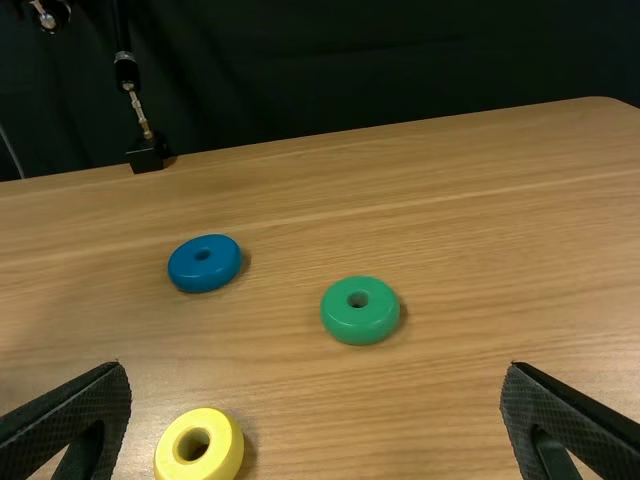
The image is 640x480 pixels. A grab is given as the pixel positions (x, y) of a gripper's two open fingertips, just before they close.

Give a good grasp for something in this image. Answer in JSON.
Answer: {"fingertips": [[160, 286], [251, 251]]}

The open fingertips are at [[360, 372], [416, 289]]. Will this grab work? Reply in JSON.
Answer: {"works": false, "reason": "slips"}

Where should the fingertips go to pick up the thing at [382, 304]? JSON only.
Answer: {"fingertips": [[308, 319], [413, 312]]}

